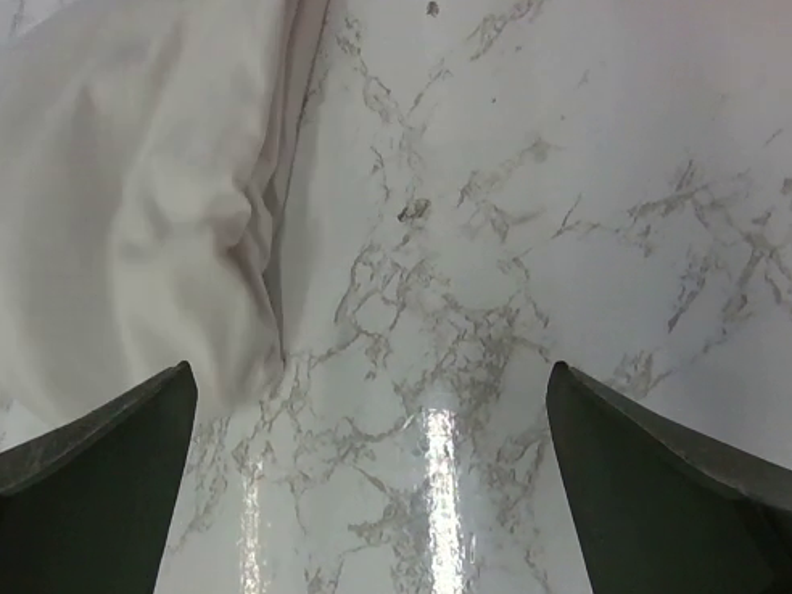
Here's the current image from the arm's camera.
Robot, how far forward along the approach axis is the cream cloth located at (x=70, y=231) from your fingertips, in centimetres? 11.6
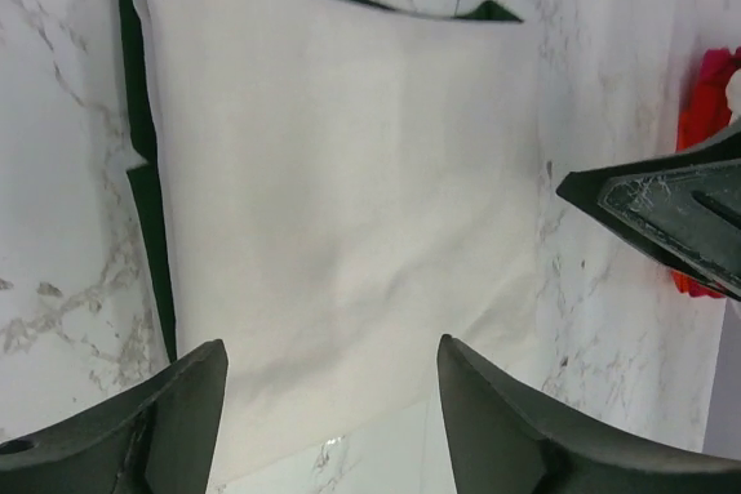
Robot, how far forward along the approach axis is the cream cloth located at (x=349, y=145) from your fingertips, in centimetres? 12.4
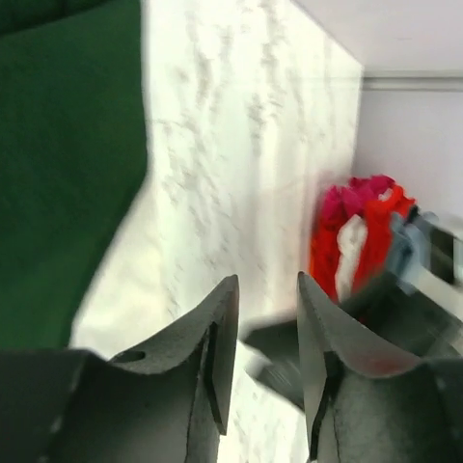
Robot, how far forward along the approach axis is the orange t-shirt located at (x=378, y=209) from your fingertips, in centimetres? 23.7
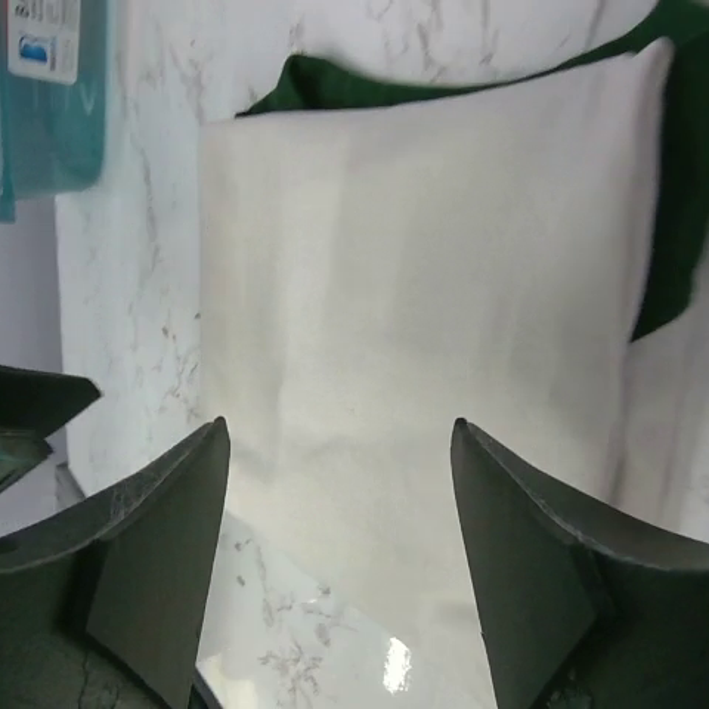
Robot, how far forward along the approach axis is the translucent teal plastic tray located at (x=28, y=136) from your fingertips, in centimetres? 32.6
